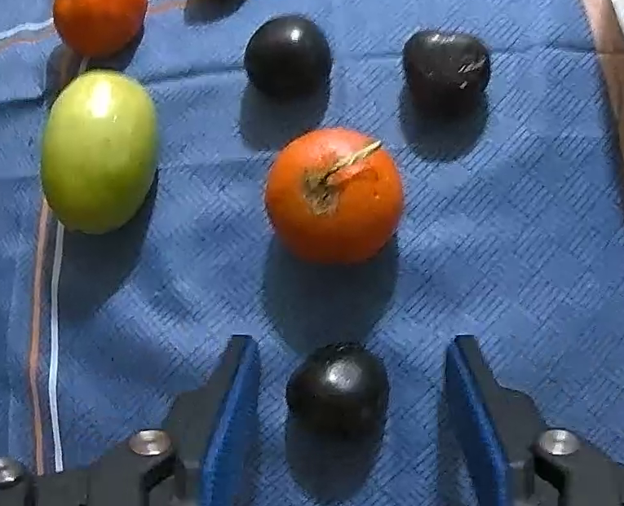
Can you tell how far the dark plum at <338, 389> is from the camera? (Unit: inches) 4.8 in.
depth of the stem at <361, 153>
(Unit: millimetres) 117 mm.
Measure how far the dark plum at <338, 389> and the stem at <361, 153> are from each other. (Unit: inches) 2.3 in.
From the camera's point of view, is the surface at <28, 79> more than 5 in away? Yes.
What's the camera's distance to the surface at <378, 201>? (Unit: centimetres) 11.9 cm.
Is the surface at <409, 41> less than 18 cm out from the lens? Yes.
